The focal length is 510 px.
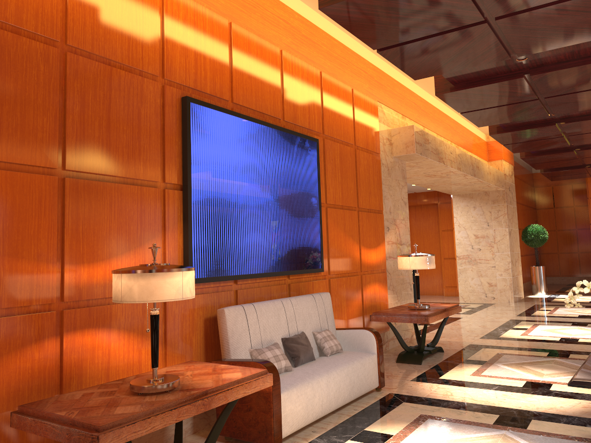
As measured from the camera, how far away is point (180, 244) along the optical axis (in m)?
3.87

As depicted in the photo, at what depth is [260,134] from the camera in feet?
15.6

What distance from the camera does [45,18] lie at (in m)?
3.11

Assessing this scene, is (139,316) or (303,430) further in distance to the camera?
(303,430)

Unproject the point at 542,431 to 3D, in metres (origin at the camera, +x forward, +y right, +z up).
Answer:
(3.66, 1.77, -1.65)

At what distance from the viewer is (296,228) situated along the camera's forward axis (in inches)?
202

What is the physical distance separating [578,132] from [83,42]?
850cm

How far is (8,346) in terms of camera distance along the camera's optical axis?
2761 mm

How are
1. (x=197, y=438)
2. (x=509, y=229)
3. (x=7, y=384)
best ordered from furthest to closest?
(x=509, y=229) > (x=197, y=438) > (x=7, y=384)

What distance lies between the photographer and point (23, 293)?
2.85 metres

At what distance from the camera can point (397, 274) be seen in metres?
7.42

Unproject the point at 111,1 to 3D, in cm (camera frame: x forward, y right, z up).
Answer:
(353, -127, 138)

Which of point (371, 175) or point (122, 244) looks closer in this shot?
point (122, 244)

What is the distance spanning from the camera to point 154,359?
2.83m

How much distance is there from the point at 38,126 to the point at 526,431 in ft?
12.7

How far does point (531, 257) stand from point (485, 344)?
36.1 feet

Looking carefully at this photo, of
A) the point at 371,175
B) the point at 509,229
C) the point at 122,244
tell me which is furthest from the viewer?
the point at 509,229

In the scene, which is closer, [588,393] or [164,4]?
[164,4]

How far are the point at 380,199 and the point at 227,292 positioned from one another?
11.0 feet

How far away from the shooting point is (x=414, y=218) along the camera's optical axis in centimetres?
1554

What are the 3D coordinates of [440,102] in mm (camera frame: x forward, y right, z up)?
(9926, 2817, 1905)

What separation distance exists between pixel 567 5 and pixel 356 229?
3259 millimetres

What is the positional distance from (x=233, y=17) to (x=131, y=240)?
2.37 metres
